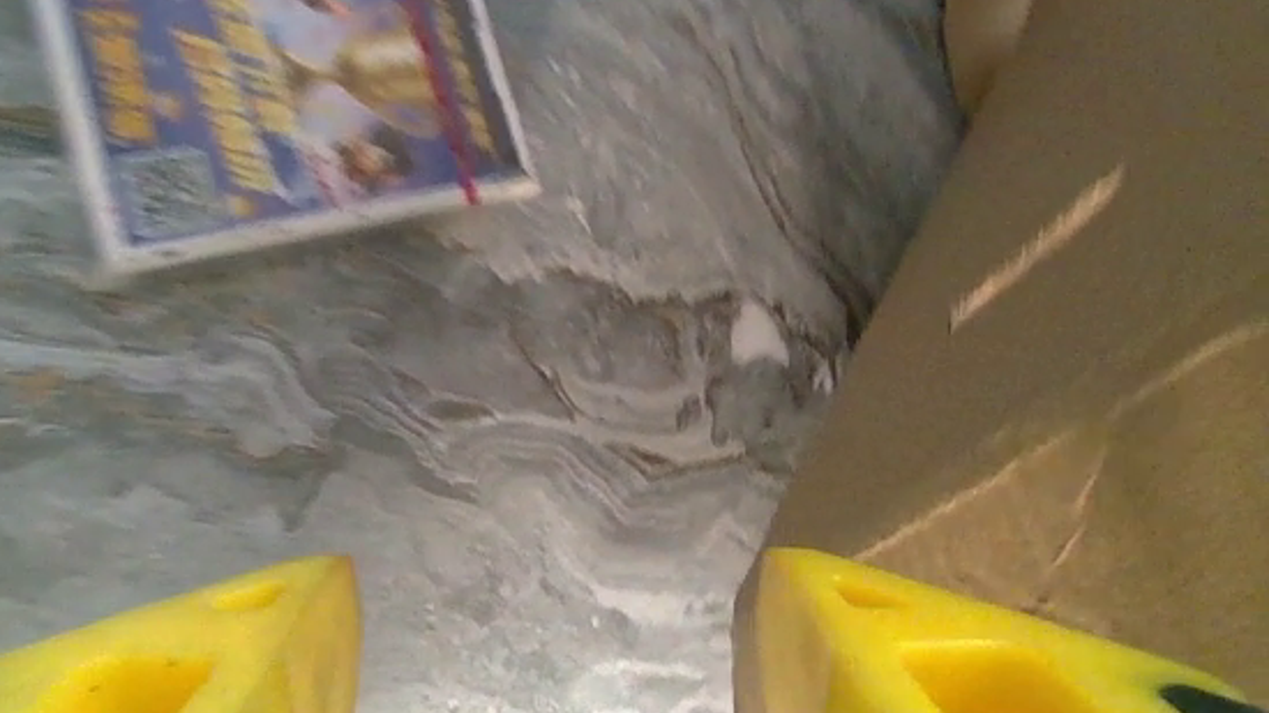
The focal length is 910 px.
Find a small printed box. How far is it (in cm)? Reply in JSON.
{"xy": [261, 88], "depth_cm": 16.8}
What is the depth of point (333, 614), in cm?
8.4
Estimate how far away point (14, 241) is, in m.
0.157
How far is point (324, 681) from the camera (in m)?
0.082
